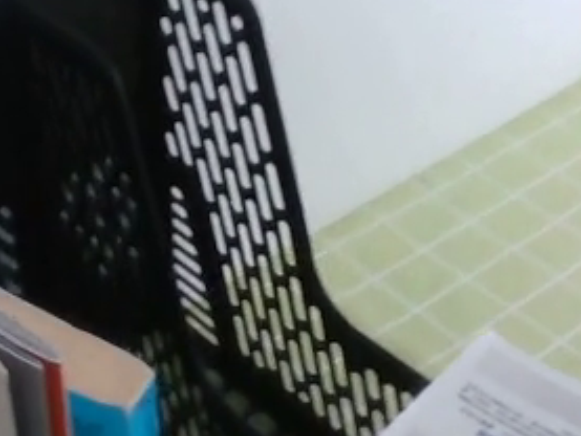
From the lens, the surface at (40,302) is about 27.0 inches away.
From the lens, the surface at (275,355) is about 27.6 inches away.
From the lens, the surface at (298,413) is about 27.8 inches away.
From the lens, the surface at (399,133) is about 35.0 inches away.
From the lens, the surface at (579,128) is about 39.4 inches away.
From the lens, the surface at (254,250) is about 26.5 inches away.
